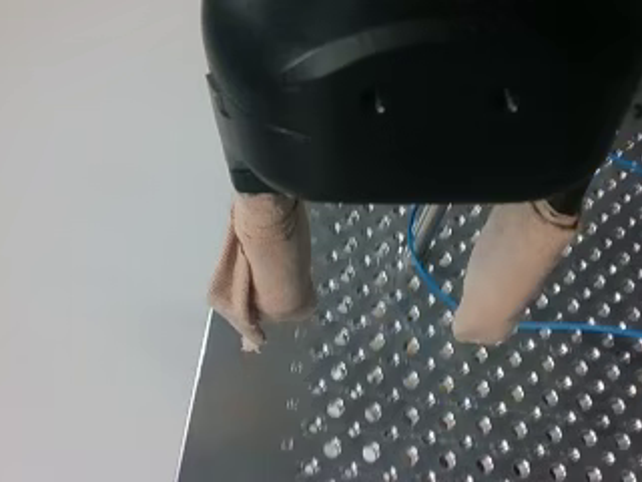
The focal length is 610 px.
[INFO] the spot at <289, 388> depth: 32.2 cm
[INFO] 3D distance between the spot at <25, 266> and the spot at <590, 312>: 32.9 cm
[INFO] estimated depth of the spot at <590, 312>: 36.7 cm
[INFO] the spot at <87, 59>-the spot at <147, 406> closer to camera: The spot at <147, 406>
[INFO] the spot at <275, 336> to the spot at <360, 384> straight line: 5.3 cm
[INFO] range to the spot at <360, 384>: 32.7 cm
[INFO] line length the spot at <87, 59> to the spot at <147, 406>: 24.5 cm
